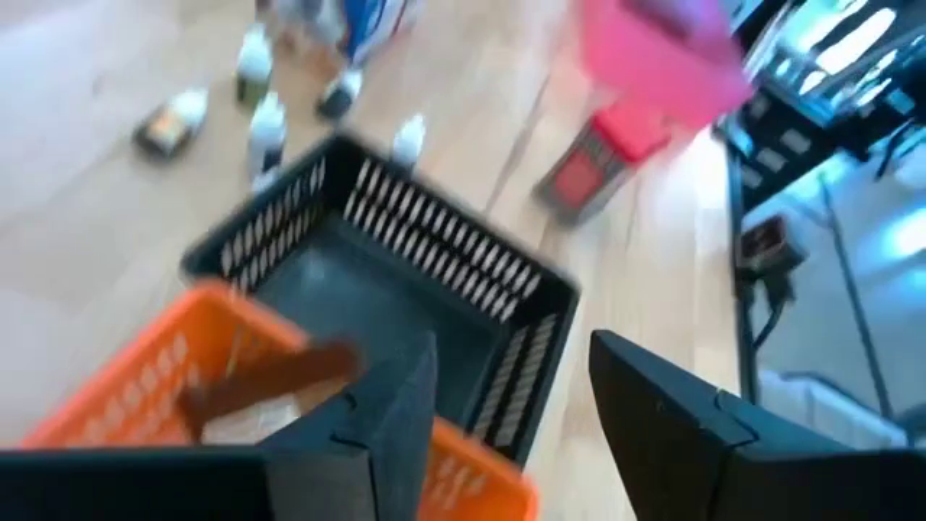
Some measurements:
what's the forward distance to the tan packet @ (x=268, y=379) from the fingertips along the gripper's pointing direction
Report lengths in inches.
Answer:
1.8 inches forward.
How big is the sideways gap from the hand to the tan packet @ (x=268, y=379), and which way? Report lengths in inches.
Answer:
Something like 3.2 inches to the left.
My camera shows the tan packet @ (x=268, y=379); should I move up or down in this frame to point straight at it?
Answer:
Down in the wrist-cam view.
